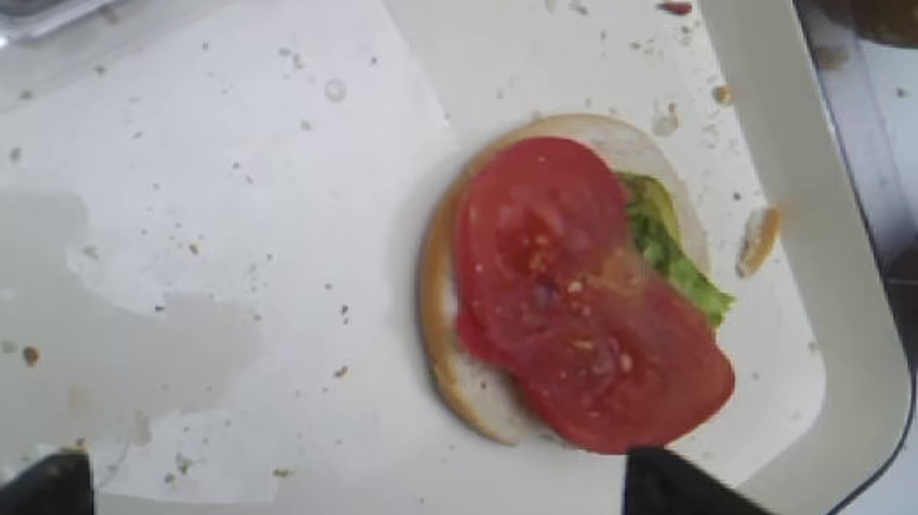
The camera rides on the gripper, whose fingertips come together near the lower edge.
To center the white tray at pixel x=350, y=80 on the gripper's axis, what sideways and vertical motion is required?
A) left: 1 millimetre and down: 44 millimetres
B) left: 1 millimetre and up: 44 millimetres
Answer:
B
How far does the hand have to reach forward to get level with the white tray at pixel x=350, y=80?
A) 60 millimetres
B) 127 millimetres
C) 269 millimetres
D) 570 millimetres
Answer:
B
